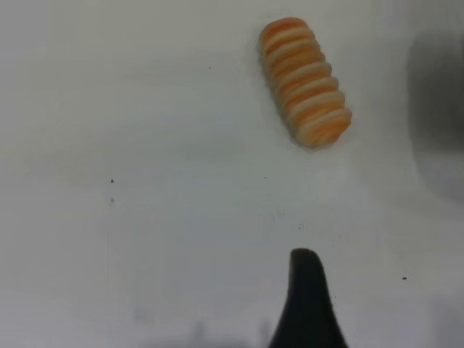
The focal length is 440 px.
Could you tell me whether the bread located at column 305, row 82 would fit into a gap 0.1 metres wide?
yes

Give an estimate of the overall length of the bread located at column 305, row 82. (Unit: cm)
14.5 centimetres

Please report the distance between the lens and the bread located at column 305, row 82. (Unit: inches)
17.8 inches

